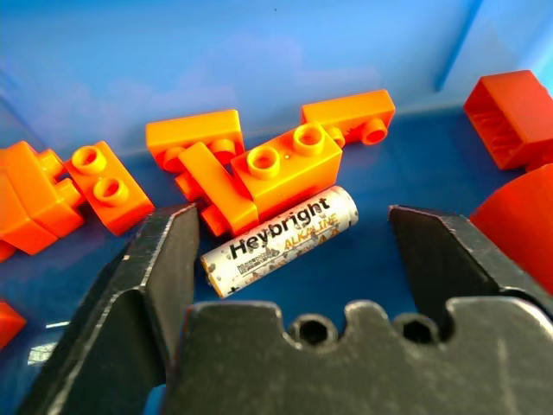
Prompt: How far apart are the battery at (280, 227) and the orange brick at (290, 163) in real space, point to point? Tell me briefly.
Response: From the battery at (280, 227) to the orange brick at (290, 163) it is 2.0 cm.

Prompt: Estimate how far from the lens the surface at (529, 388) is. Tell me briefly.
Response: From where the picture was taken, the surface at (529, 388) is about 4.6 cm away.

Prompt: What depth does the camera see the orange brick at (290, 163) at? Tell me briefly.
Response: The orange brick at (290, 163) appears at a camera distance of 10.2 cm.

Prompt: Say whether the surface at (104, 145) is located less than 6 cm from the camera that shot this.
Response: No

